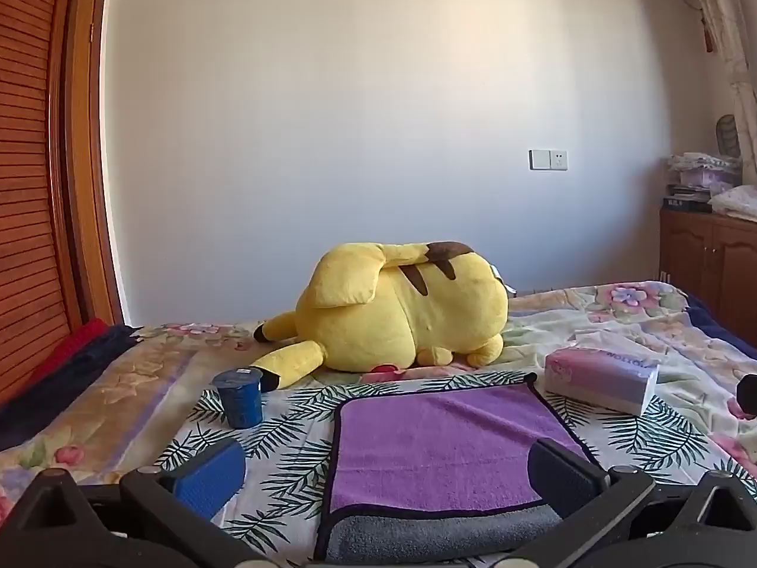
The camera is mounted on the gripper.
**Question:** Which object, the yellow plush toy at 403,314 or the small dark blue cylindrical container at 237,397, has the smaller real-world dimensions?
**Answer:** small dark blue cylindrical container

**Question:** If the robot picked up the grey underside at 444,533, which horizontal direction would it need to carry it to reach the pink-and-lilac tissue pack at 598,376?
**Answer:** right

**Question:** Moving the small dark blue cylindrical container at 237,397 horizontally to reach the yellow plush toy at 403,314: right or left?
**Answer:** right

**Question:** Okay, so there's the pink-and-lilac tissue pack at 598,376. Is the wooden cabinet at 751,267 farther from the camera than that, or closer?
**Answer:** farther

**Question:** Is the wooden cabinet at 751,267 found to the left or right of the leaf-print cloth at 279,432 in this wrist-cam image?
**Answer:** right

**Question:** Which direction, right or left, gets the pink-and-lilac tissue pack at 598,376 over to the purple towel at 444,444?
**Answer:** left

